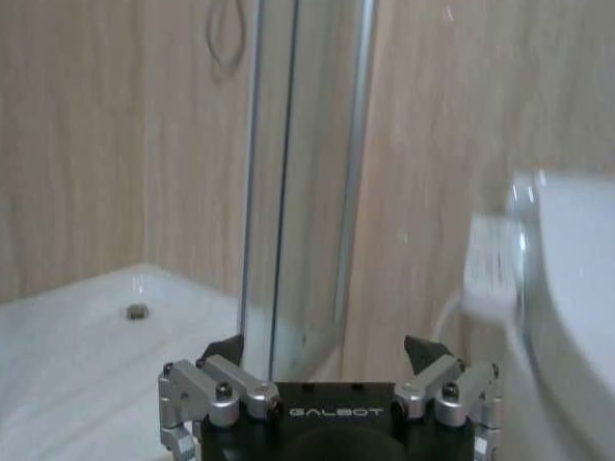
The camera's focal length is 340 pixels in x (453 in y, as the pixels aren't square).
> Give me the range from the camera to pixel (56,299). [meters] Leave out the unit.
1.107
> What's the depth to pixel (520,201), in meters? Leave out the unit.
0.671
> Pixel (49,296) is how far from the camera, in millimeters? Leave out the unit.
1101
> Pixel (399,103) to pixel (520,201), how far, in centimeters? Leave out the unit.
39.1
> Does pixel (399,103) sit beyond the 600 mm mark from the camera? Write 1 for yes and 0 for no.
1
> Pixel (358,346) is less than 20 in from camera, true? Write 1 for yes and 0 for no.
0
